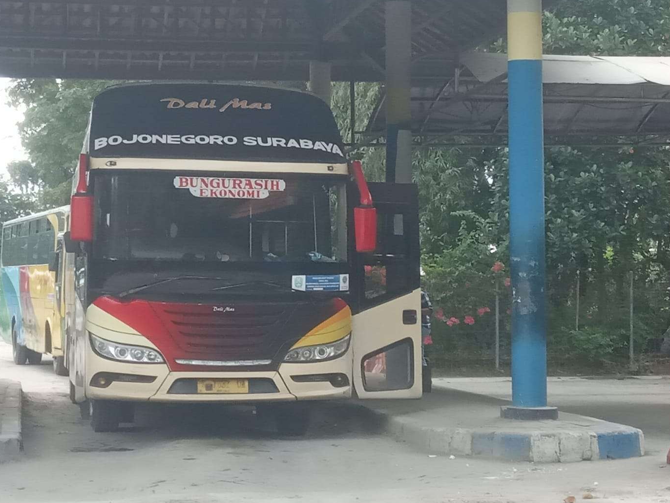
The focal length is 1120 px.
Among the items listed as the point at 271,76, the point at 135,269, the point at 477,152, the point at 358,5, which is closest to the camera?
the point at 135,269

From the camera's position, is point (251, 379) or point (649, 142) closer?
point (251, 379)

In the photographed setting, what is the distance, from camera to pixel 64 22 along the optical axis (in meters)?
18.1

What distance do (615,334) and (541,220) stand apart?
1300cm

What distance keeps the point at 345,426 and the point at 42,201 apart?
107 ft

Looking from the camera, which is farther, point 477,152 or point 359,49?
point 477,152

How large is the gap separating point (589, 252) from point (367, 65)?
23.9ft

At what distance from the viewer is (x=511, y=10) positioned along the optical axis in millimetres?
11527

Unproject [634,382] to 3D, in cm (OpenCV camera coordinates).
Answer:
(565, 248, 2114)

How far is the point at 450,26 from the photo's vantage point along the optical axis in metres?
18.0

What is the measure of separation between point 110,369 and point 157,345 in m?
0.51

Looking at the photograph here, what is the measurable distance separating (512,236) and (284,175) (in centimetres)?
242

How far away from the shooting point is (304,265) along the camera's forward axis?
11.0m

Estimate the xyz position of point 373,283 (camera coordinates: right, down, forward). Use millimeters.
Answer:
(424, 351, 12341)

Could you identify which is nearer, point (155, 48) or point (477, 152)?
point (155, 48)

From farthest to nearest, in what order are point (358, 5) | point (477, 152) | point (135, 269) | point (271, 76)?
point (477, 152), point (271, 76), point (358, 5), point (135, 269)

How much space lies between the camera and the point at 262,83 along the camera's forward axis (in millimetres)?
24286

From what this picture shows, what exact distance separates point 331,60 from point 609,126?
5.78 metres

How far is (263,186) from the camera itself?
11.1 metres

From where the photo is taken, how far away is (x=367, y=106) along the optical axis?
2812 centimetres

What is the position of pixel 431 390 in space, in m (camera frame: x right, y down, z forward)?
(1.34, 1.93, 15.49)

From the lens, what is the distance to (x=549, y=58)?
18.3 meters

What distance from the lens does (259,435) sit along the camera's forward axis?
40.1ft
